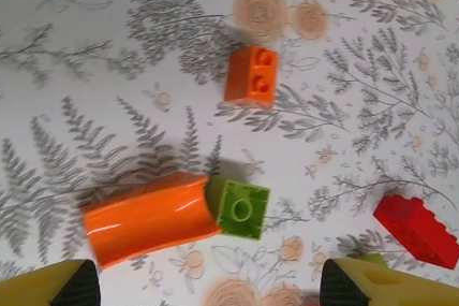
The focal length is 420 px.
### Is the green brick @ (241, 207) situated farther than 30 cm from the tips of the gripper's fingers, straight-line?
Nope.

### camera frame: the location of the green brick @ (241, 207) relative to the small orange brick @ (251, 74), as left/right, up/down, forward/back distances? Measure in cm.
Left 0.5 cm, down 7.9 cm, forward 0.5 cm.

